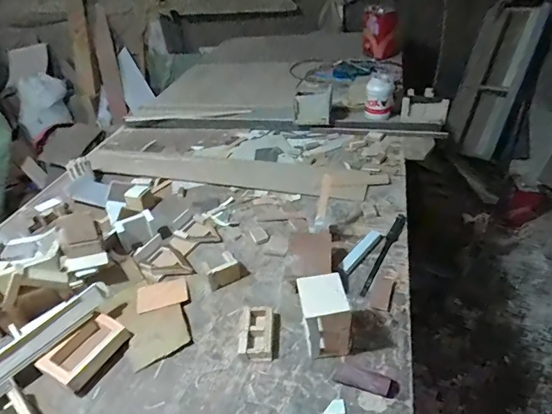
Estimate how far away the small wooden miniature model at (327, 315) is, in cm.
78.1
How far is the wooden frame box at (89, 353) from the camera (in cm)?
81.8
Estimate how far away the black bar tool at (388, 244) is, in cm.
101.5
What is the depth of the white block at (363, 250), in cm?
101.2
